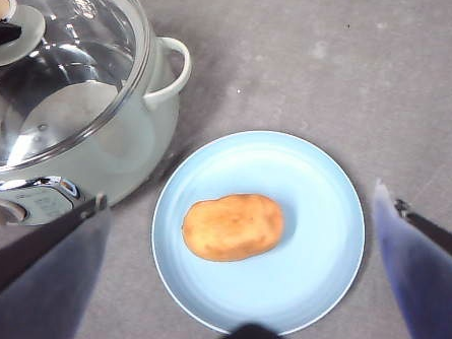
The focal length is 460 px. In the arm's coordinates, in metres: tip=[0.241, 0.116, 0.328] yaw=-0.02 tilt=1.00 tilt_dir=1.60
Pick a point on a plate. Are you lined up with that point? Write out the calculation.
Plate: at (318, 192)
Where the gripper would land if it went straight down: below the picture
Error right in the picture ≈ 0.056 m
Error up in the picture ≈ 0.155 m
Picture right, in the arm's axes = (cos(yaw), sin(yaw)) = (cos(-0.02), sin(-0.02)) = (1.000, -0.020)
Picture up, in the arm's axes = (-sin(yaw), cos(yaw)) = (0.020, 1.000)
Move = error right × picture right + error up × picture up = 0.056 × (1.000, -0.020) + 0.155 × (0.020, 1.000) = (0.059, 0.154) m
New position = tip + move = (0.241, 0.116) + (0.059, 0.154) = (0.300, 0.270) m
Length of the move = √(0.059² + 0.154²) = 0.165 m
Lined up (within 0.02 m)? 0.165 ≥ 0.02, so no
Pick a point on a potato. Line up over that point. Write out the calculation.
Potato: at (234, 226)
Where the gripper would land if it went straight down: below the picture
Error right in the picture ≈ -0.024 m
Error up in the picture ≈ 0.101 m
Picture right, in the arm's axes = (cos(yaw), sin(yaw)) = (cos(-0.02), sin(-0.02)) = (1.000, -0.020)
Picture up, in the arm's axes = (-sin(yaw), cos(yaw)) = (0.020, 1.000)
Move = error right × picture right + error up × picture up = -0.024 × (1.000, -0.020) + 0.101 × (0.020, 1.000) = (-0.022, 0.101) m
New position = tip + move = (0.241, 0.116) + (-0.022, 0.101) = (0.219, 0.217) m
Length of the move = √((-0.022)² + 0.101²) = 0.103 m
Lined up already (within 0.02 m)? 0.103 ≥ 0.02, so no
